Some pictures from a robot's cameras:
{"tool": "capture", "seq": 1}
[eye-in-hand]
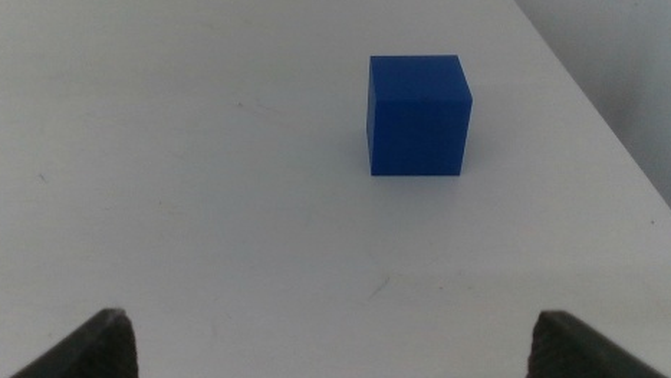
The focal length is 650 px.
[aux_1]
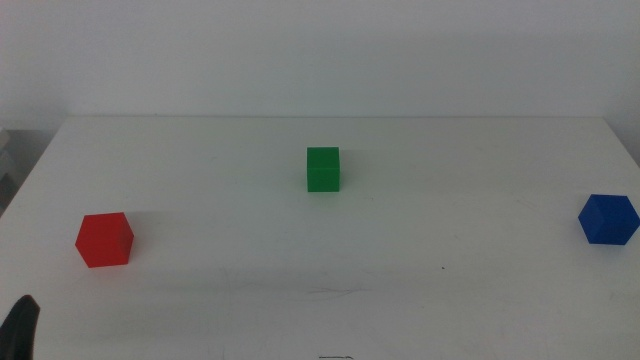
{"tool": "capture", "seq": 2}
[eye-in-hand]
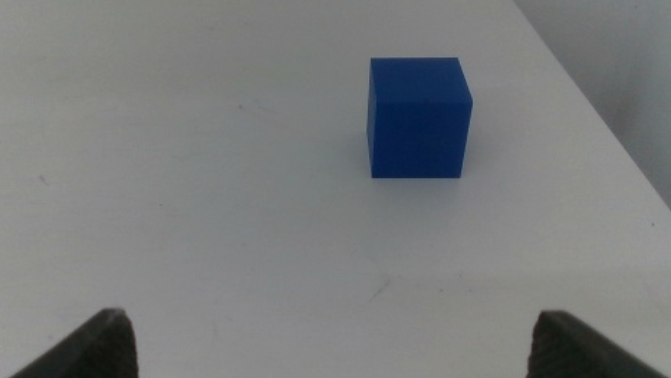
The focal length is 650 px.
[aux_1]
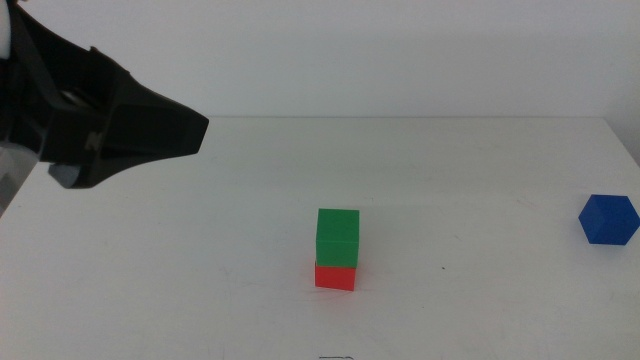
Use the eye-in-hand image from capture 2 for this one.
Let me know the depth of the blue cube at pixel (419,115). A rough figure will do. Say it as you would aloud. fourteen inches
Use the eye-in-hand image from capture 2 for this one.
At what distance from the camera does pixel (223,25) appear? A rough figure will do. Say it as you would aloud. twenty-one inches
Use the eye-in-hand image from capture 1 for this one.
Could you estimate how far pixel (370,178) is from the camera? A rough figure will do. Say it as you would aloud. fifteen inches
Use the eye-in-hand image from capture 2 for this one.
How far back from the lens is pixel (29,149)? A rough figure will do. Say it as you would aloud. fifteen inches
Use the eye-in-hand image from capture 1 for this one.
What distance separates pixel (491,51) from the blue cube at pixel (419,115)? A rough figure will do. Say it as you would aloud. seven inches
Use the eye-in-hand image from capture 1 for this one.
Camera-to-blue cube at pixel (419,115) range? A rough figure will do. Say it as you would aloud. fourteen inches
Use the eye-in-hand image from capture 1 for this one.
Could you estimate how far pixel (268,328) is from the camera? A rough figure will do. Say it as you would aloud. eleven inches
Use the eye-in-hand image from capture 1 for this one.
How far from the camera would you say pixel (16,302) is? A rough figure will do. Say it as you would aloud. twelve inches
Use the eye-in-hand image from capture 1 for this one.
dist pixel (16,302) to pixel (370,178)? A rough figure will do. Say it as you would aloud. eight inches
